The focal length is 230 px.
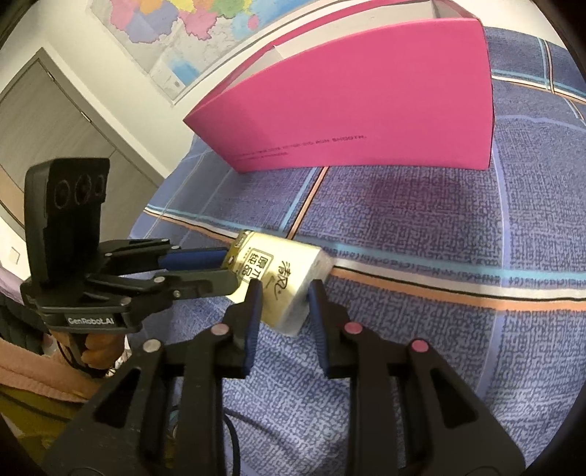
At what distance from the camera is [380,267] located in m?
0.125

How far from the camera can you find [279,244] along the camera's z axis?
142 millimetres

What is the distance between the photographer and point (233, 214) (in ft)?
0.808

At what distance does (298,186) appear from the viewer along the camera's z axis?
213mm

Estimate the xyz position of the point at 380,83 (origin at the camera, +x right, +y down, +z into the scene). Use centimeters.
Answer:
(5.6, -8.8, 10.4)

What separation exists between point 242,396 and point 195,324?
0.084 metres

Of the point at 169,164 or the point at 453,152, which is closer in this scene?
the point at 453,152

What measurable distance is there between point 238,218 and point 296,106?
0.130m

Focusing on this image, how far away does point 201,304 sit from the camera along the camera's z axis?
18.9 centimetres

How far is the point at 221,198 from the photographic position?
285 millimetres

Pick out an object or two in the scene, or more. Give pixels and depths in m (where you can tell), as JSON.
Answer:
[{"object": "gold tissue pack", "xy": [289, 264], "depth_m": 0.132}, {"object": "open pink box", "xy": [366, 103], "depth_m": 0.123}, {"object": "map", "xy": [175, 37]}]

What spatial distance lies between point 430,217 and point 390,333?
80 mm

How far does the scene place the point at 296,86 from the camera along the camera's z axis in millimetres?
133

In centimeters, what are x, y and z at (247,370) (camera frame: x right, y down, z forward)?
(-1.4, 4.8, 6.8)

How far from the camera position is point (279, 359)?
0.126m

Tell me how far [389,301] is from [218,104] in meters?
0.205

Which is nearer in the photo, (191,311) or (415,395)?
(415,395)

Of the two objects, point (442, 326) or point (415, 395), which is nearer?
point (415, 395)
